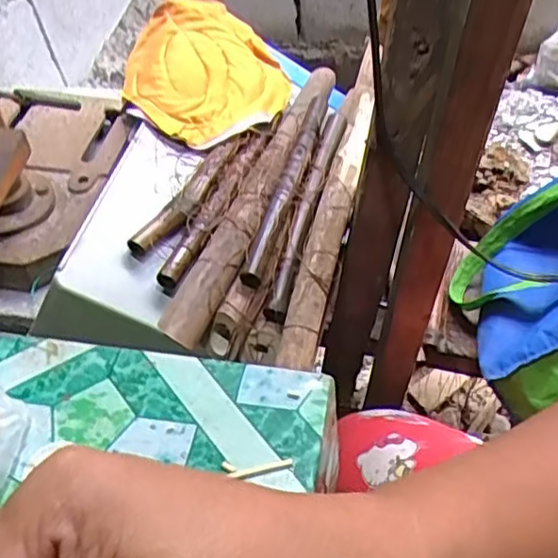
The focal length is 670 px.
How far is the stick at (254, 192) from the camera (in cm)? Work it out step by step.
Edges: (330, 70), (174, 340)
True size: about 28.7 cm
Size in pixels = sqrt((330 - 174)^2 + (340 - 70)^2) = 312 px
Depth = focal length * true size / size in pixels = 670 * 28.7 / 312 = 61.6 cm
